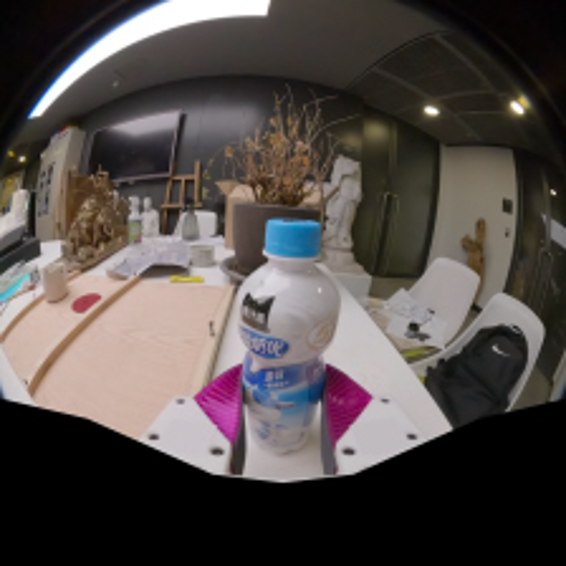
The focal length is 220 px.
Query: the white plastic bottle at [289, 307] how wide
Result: ~4.2 centimetres
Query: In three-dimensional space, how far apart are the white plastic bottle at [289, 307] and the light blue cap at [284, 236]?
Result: ~3.0 centimetres
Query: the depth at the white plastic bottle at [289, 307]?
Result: ~9.3 centimetres
